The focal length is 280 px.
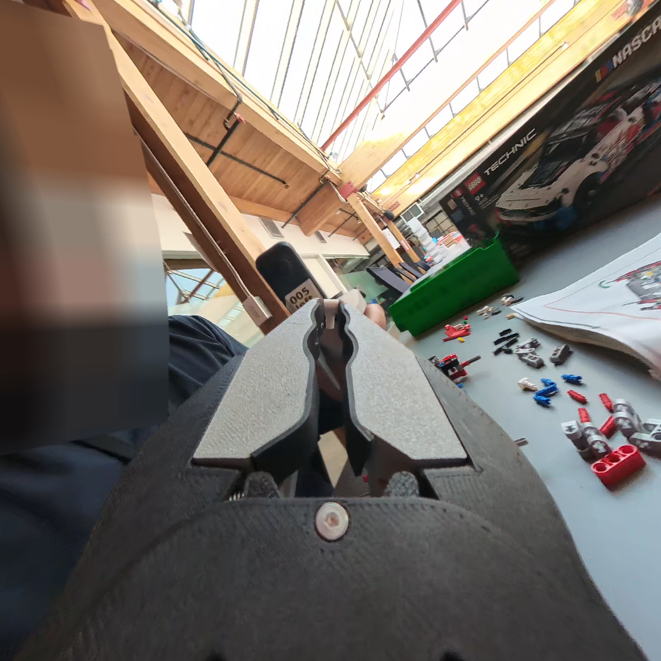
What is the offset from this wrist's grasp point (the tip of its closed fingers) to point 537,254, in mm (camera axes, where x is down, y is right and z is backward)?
(-148, 443, -441)

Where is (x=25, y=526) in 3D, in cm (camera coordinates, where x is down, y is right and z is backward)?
(14.3, -22.2, -20.2)

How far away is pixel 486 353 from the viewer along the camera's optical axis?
1.184 ft

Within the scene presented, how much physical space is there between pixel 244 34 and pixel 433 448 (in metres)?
4.455

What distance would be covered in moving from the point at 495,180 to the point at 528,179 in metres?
0.057

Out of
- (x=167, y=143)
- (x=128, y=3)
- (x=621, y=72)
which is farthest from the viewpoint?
(x=128, y=3)

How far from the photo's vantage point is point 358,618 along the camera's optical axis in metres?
0.040

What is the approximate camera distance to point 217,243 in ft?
1.001

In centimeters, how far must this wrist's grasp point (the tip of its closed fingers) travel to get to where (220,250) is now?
20.8

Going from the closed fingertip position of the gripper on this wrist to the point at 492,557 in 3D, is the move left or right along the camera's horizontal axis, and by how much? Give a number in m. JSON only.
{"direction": "right", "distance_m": 0.027}

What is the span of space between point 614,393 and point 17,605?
413 millimetres

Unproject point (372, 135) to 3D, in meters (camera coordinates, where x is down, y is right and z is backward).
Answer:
(-3.413, 0.732, -4.853)

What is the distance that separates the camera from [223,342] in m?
0.449

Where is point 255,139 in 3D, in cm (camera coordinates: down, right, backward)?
(-237.7, -93.4, -346.0)

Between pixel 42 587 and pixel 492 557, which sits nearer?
pixel 492 557

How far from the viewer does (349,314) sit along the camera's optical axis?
12.0 centimetres

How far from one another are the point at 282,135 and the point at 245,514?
4150 mm

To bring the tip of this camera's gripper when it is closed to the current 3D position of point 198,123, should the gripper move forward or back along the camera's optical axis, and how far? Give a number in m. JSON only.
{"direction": "forward", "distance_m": 2.692}

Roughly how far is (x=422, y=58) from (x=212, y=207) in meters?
6.538

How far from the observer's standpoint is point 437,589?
0.138 ft

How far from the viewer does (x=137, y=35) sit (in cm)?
177.7

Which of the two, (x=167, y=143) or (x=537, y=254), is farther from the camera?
(x=537, y=254)

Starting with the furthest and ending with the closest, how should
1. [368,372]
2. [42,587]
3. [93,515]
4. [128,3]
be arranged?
[128,3]
[93,515]
[42,587]
[368,372]

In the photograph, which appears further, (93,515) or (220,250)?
(220,250)

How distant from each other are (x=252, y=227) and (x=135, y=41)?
238.9 centimetres

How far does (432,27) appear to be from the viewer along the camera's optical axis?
12.733 ft

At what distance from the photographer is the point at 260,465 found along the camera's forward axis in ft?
0.211
